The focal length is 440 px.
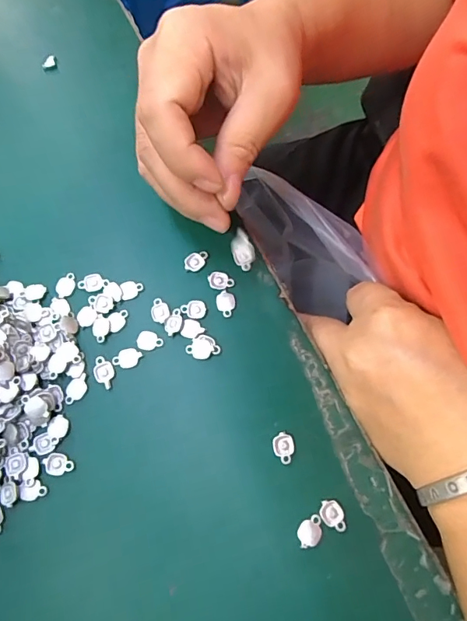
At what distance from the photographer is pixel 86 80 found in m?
0.282

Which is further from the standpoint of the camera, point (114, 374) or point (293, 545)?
point (114, 374)

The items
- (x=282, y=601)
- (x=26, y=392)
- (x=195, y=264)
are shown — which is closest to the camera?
(x=282, y=601)

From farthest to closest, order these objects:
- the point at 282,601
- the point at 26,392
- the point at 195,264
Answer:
the point at 195,264
the point at 26,392
the point at 282,601

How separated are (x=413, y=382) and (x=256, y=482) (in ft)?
0.278

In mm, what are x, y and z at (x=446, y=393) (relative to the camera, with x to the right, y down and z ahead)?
(87, 34, 183)

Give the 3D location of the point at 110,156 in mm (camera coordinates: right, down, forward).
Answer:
(-76, -95, 268)

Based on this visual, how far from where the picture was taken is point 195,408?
0.218 m

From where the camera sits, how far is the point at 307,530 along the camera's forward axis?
20.0 cm

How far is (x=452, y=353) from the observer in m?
0.187

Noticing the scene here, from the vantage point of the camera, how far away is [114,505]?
0.671ft

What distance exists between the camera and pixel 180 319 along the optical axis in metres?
0.229

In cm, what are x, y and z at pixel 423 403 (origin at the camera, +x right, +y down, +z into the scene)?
(7.9, 3.9, 18.6)

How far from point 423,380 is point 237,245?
0.106m

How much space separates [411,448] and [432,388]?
2.8 centimetres

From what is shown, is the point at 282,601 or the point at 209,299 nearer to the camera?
the point at 282,601

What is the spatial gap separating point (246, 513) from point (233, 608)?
0.125ft

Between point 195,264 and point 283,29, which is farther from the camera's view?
point 195,264

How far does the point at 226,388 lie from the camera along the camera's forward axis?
0.724ft

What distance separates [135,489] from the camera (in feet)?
0.679

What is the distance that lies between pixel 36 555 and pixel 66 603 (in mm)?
25

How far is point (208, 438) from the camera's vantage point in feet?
0.700

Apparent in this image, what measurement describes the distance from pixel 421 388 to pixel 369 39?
206 millimetres
